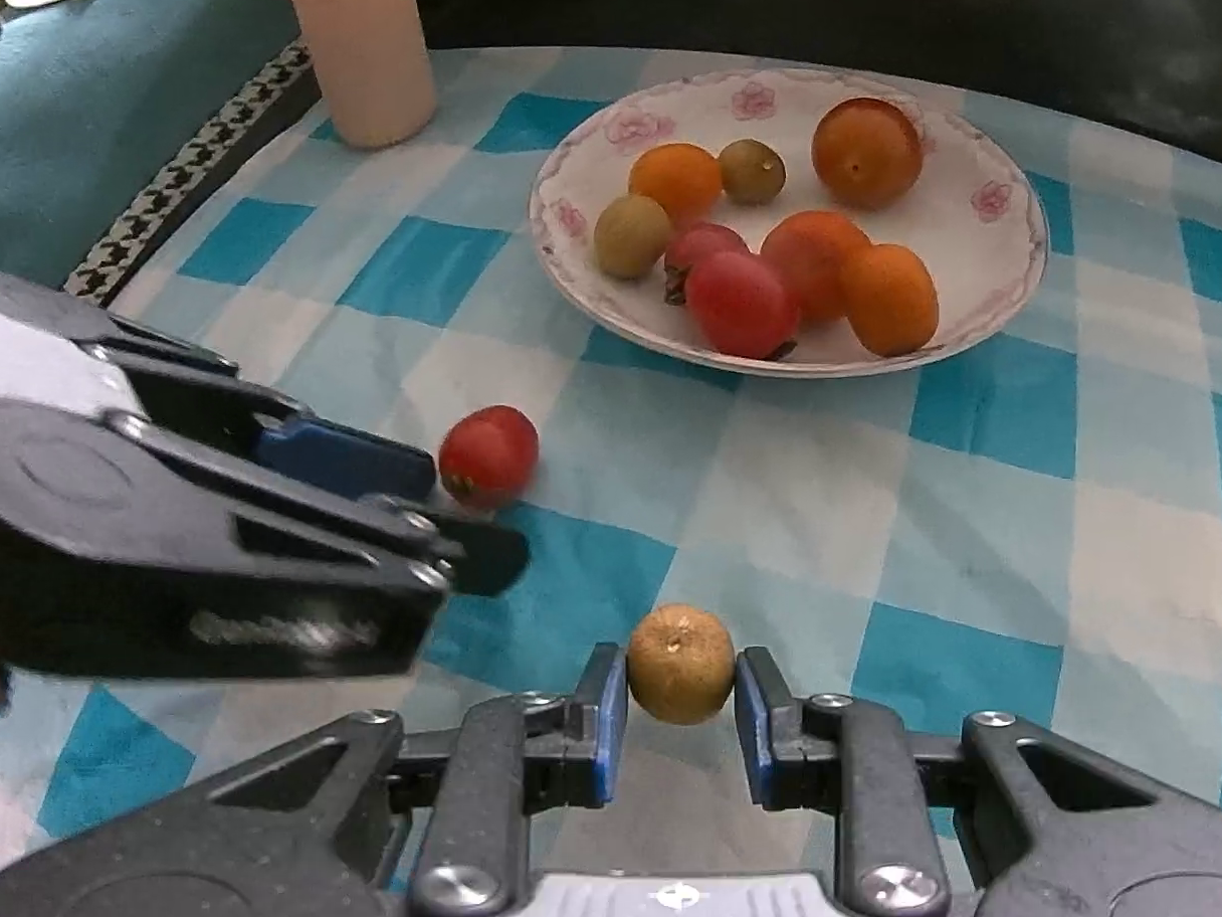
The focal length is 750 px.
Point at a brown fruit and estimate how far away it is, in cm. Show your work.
Pixel: (680, 665)
Endpoints: (681, 603), (681, 725)
Span in pixels = 725 - 603 = 122 px
True span ~ 2.4 cm
Distance = focal length * true span / span in pixels = 750 * 2.4 / 122 = 14.8 cm
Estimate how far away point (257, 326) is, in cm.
26.8
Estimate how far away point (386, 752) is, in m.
0.082
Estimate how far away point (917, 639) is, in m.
0.186
